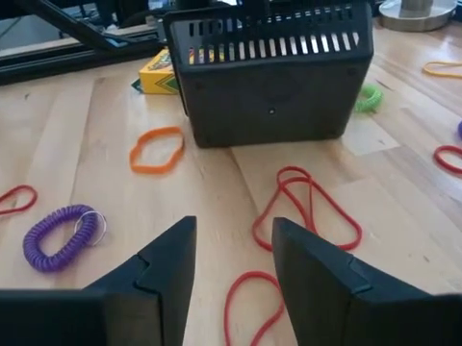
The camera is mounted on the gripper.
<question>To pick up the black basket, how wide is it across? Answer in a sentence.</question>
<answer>I'd estimate 13.1 cm.</answer>
